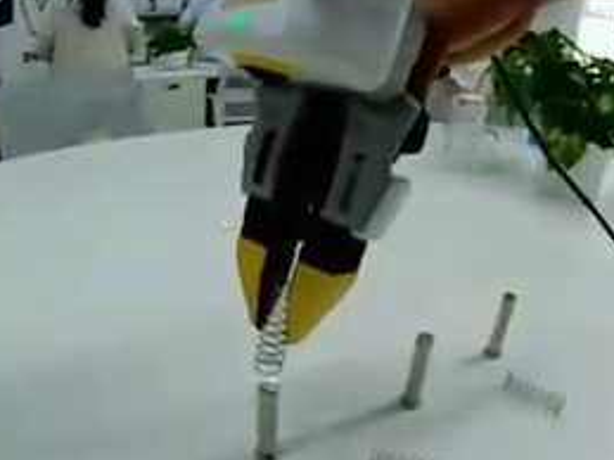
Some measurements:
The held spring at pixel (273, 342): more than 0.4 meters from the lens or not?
nope
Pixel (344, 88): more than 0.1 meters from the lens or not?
yep
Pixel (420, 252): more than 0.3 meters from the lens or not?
yep
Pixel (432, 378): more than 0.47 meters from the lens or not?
nope
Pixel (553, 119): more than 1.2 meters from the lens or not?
nope
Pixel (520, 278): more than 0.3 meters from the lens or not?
yep
